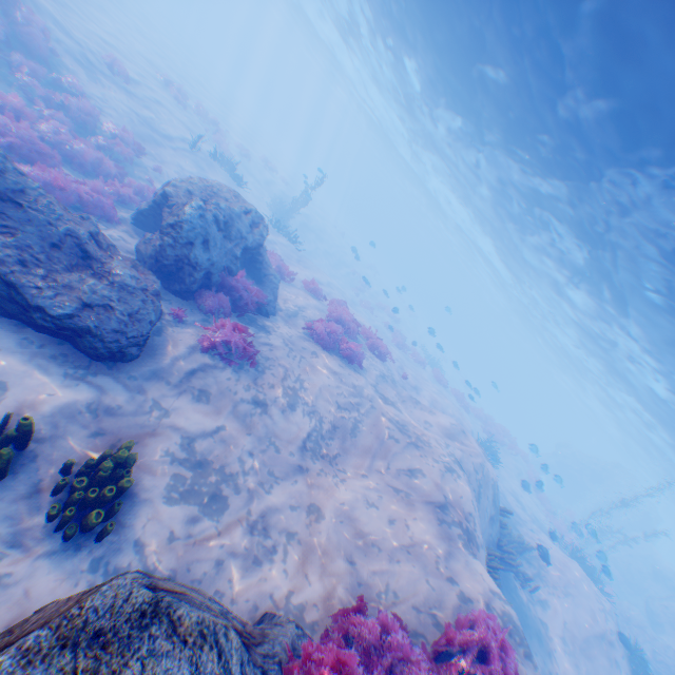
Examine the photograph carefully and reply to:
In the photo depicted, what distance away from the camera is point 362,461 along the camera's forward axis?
8.60m

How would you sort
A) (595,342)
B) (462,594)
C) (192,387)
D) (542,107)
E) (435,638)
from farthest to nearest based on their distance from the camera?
1. (595,342)
2. (542,107)
3. (192,387)
4. (462,594)
5. (435,638)

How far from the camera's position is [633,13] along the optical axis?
7.73 metres

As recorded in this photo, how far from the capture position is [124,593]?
2.41 meters

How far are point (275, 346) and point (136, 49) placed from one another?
1028 inches

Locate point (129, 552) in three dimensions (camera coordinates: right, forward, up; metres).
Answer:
(-2.76, 4.47, -2.84)

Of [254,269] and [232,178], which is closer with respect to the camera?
[254,269]

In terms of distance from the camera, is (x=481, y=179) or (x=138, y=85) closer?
(x=138, y=85)

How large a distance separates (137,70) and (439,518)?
88.9 ft

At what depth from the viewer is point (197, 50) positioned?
48688mm

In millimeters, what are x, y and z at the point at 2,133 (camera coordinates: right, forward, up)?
(-8457, 8523, 5154)

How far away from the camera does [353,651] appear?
3414 millimetres

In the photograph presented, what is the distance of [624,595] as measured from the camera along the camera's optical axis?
27.8 m

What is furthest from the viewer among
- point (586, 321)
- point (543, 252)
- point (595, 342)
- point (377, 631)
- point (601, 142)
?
point (595, 342)

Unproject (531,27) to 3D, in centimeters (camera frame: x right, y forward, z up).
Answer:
(612, 1067, 979)

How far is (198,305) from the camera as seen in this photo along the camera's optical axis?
29.0ft

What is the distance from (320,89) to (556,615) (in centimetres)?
9725

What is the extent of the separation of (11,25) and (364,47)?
24.1m

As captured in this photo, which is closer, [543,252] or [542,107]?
[542,107]

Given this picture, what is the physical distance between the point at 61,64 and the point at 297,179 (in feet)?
119

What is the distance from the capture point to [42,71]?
1208 cm

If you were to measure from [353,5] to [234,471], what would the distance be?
99.3 ft

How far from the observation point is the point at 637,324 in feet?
60.2
